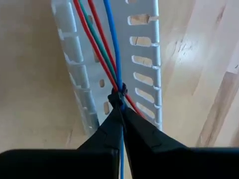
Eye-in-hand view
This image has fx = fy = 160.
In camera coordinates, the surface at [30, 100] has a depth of 116 millimetres.
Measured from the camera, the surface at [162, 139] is 65 millimetres away.
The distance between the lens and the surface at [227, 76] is 220 millimetres.
